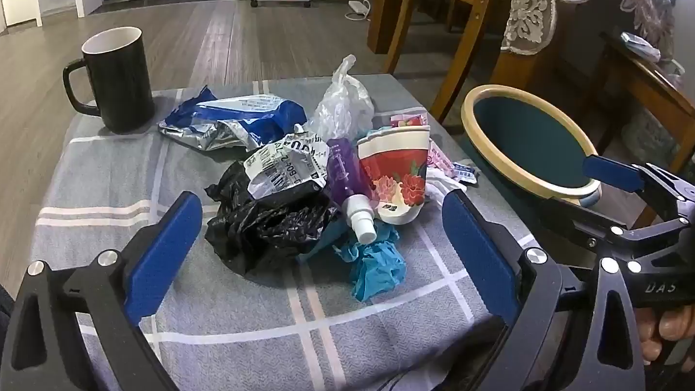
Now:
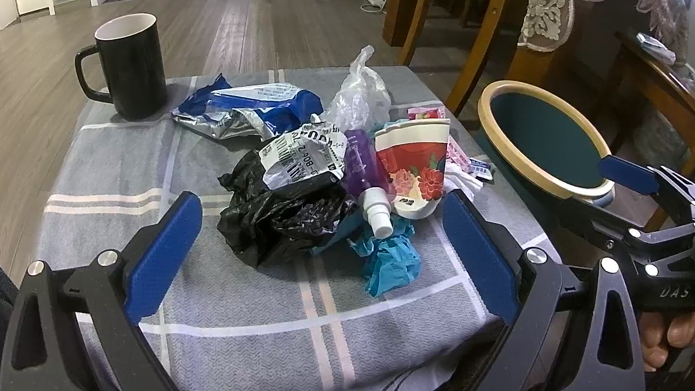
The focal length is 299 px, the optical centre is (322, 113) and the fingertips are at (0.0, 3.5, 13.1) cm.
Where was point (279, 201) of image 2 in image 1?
[264, 210]
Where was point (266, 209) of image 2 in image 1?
[252, 218]
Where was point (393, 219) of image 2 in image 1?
[376, 225]
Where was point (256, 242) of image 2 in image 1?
[243, 251]
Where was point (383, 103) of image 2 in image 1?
[366, 111]
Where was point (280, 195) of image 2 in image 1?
[264, 205]
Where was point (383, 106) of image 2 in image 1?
[366, 114]
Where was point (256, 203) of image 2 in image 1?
[241, 213]
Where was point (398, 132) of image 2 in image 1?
[380, 139]
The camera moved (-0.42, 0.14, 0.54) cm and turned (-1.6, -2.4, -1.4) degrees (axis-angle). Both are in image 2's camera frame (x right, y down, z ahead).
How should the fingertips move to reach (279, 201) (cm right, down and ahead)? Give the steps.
In image 1: (264, 210)
Lens distortion: small
Corrected for the turn = (264, 210) rotated by (1.6, 2.4, 1.4) degrees = (275, 199)
Parallax in x = 275 - 279 = -4 px, too small to triangulate
Depth by eye ≈ 18.3 cm
Right of the camera ≈ -2.7 cm
Down from the camera ≈ 5.6 cm
From the fingertips = (right, down, depth) - fingertips = (-2.7, 5.6, 18.3) - (0.0, 3.5, 13.1) = (-2.7, 2.1, 5.2) cm
Between the fingers? no
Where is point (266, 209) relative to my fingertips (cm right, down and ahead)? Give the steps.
In image 1: (252, 218)
Lens distortion: small
Corrected for the turn = (252, 218) rotated by (1.6, 2.4, 1.4) degrees = (263, 206)
Parallax in x = 263 - 266 = -3 px, too small to triangulate
Depth by eye ≈ 18.0 cm
Right of the camera ≈ -3.5 cm
Down from the camera ≈ 6.1 cm
From the fingertips = (right, down, depth) - fingertips = (-3.5, 6.1, 18.0) - (0.0, 3.5, 13.1) = (-3.5, 2.6, 4.9) cm
Between the fingers? no
